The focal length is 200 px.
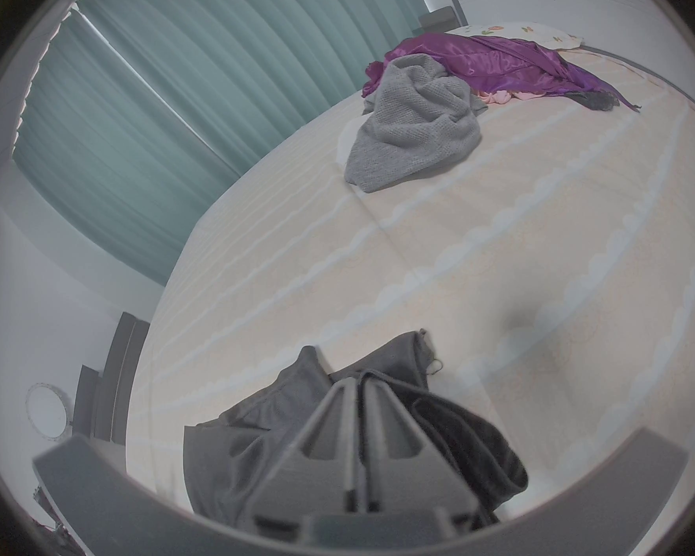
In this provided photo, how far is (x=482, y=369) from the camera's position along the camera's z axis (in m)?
0.099

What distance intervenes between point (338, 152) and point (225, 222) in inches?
19.29

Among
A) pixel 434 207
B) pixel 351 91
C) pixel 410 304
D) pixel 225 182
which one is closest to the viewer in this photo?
pixel 410 304

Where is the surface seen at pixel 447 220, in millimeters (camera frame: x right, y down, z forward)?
(86, -49, 161)

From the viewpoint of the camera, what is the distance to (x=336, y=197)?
0.892ft

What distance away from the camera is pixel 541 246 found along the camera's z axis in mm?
107

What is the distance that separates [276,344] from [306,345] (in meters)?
0.049

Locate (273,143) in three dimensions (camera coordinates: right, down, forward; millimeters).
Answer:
(-514, -909, 1193)

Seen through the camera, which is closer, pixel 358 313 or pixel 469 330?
pixel 469 330

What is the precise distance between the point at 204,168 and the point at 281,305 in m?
1.583

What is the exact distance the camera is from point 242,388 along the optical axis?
0.627 ft

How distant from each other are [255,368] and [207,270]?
37.9 cm

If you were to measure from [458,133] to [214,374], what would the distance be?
41.1 cm

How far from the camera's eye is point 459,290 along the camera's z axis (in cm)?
12.9

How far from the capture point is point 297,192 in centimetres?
36.9

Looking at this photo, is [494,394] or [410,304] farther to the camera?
[410,304]

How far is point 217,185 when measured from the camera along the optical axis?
130.5 centimetres

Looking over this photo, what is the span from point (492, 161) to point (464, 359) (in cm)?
19.6

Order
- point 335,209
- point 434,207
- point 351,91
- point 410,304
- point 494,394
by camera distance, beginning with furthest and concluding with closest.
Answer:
1. point 351,91
2. point 335,209
3. point 434,207
4. point 410,304
5. point 494,394

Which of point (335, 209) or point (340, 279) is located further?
point (335, 209)

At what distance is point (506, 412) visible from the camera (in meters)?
0.080

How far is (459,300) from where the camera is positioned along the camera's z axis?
0.126 metres

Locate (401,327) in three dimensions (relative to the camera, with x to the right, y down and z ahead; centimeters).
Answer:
(3.8, 3.5, 13.9)
